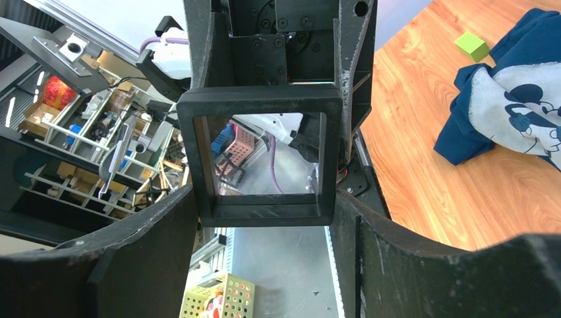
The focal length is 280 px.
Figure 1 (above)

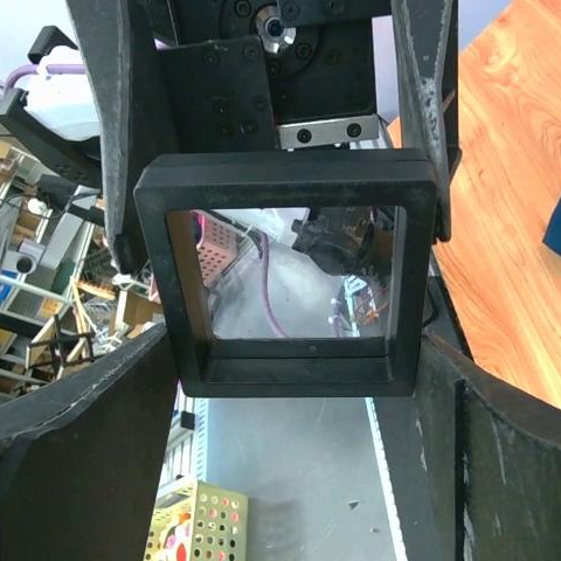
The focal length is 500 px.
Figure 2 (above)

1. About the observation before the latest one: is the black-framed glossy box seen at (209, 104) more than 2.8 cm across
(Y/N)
Y
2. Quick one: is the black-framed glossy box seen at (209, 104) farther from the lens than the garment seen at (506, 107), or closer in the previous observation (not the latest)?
closer
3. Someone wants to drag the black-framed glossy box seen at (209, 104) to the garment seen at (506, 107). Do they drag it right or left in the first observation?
right
